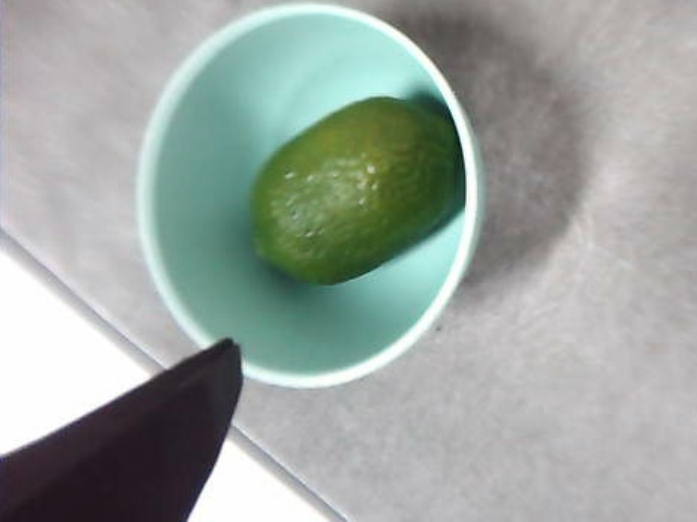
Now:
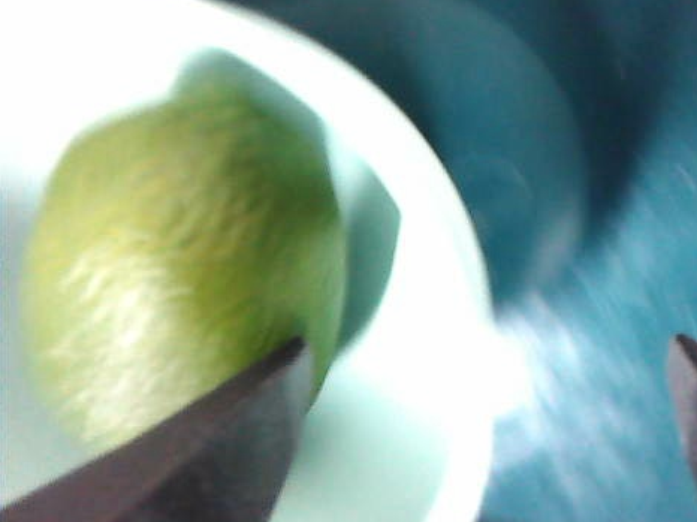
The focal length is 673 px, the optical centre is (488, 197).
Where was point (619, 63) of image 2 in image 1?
out of view
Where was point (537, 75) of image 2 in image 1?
out of view
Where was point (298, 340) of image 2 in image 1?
on the gripper
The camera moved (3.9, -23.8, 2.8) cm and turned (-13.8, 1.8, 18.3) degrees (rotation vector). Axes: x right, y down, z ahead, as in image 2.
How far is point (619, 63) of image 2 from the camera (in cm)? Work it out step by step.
Match in image 1: out of view, so can't triangulate
Estimated depth ≈ 12.9 cm
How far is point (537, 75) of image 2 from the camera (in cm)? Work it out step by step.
Match in image 1: out of view, so can't triangulate
Estimated depth ≈ 13.4 cm
